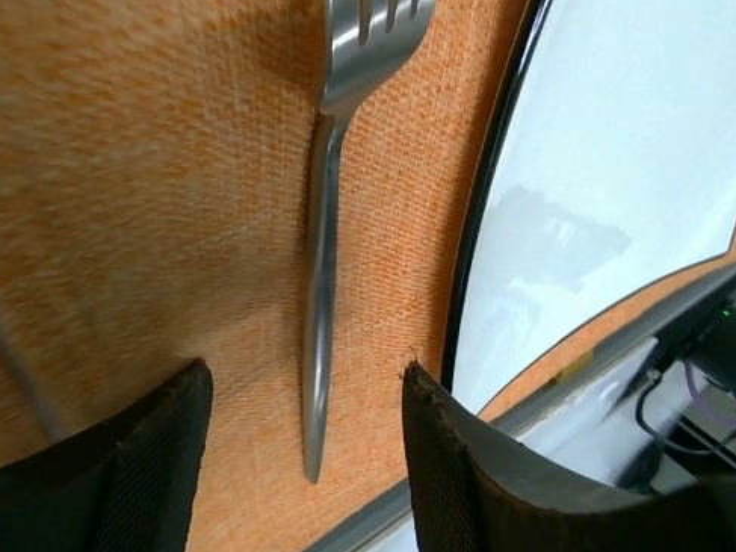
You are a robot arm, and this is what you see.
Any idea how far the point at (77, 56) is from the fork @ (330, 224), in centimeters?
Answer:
6.7
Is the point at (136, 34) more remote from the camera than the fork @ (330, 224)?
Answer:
No.
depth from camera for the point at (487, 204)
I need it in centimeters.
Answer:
16.8
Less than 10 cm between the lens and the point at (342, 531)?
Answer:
No.
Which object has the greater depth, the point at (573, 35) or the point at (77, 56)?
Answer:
point at (573, 35)
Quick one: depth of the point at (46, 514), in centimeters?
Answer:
5.9
